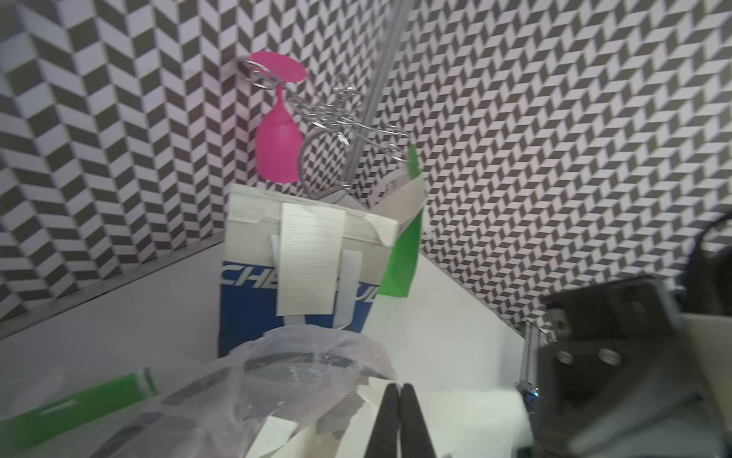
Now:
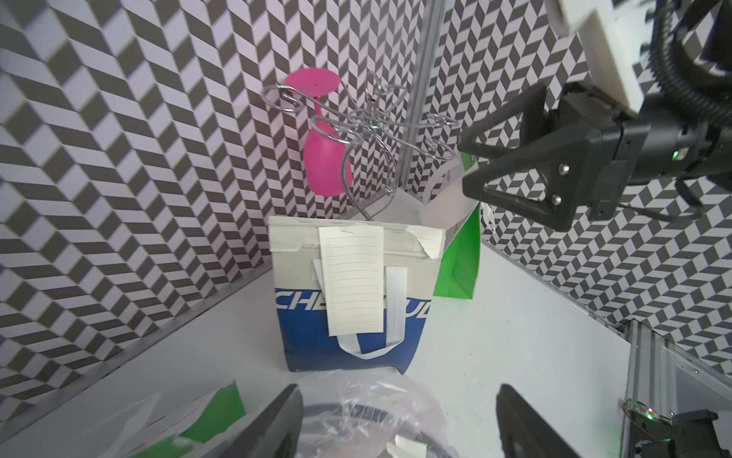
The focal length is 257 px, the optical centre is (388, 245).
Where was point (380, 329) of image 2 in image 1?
[329, 311]
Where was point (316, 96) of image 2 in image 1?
[284, 80]
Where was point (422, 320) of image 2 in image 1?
[369, 304]
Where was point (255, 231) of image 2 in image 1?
[183, 208]
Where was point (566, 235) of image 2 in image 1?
[483, 249]
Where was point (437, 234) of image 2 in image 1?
[392, 224]
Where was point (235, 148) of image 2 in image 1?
[177, 112]
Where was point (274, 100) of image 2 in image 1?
[230, 74]
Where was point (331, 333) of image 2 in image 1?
[278, 313]
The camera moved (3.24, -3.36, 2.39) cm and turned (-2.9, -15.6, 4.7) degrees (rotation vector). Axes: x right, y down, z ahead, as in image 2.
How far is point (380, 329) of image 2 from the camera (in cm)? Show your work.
Same point in image 1: (329, 311)
Lens distortion: small
Corrected for the turn = (329, 311) rotated by (2.9, 15.6, -4.7) degrees = (405, 298)
Shift in y = 298 - 329 = -31 px
Pixels from centre = 298 - 245 = 53 px
Depth = (focal length * move down - pixels from centre * move ahead) / shift = (257 * (-3.36) - 53 * 2.39) / (-31) = (-863.52 - 126.67) / (-31) = -990.19 / (-31) = 31.9 cm
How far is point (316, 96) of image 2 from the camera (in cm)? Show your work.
Same point in image 1: (284, 80)
Lens distortion: small, but non-square pixels can throw off triangulation
Estimated depth: about 33.3 cm
